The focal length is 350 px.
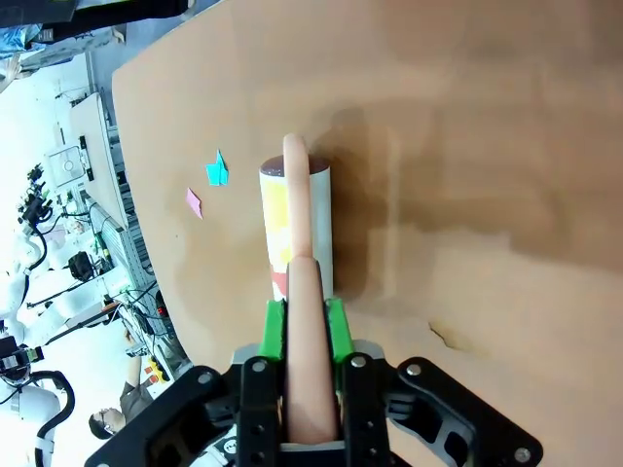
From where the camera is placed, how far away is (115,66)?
9.975 feet

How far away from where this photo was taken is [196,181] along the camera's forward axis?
35.8 centimetres

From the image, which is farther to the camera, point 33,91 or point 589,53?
point 33,91

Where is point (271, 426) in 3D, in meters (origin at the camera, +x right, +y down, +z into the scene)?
(-0.011, 0.049, 0.083)

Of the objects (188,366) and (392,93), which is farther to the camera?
(188,366)

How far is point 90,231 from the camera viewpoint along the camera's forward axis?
6.859ft

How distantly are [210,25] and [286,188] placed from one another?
0.190 metres

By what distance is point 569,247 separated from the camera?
126mm

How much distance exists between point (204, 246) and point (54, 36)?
1.773m

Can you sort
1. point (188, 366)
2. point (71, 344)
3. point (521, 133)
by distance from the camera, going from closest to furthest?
point (521, 133), point (188, 366), point (71, 344)

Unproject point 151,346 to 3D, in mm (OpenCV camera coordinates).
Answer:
(-838, 557, 1655)

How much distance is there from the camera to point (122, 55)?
9.241ft

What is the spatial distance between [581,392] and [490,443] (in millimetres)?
119

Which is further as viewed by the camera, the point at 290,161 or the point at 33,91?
the point at 33,91

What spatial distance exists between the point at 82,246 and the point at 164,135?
7.040ft

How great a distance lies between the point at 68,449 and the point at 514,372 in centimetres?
431.4

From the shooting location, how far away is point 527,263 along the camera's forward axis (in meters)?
0.145

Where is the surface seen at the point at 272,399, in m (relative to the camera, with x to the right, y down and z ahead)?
(-0.011, 0.045, 0.093)

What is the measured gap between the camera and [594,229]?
11.5 cm

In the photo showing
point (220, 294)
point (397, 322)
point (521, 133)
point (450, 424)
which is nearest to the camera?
point (450, 424)

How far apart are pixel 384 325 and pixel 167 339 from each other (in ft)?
5.655

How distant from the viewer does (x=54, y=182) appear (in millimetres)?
1572

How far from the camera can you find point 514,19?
107 millimetres
